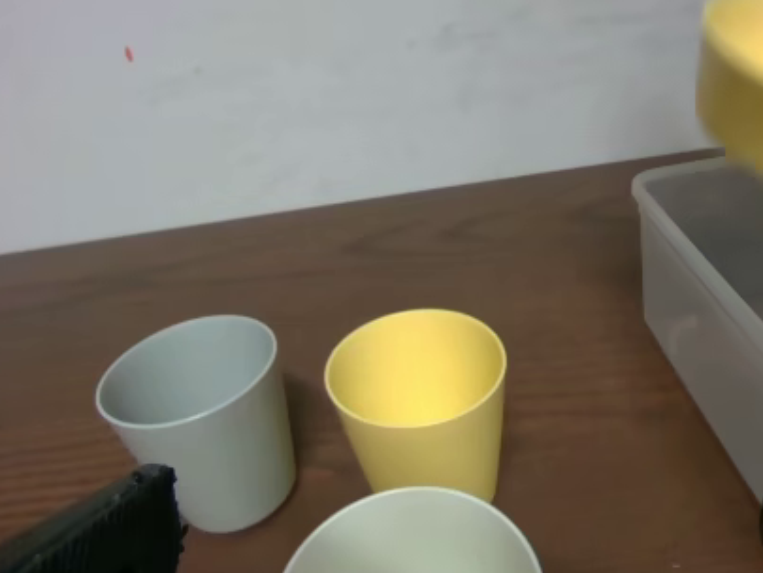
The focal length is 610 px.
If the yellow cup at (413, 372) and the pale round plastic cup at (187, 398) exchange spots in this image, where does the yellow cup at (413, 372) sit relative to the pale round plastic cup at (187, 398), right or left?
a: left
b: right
a

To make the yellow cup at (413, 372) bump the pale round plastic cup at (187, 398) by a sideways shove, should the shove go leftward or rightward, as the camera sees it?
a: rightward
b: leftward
b

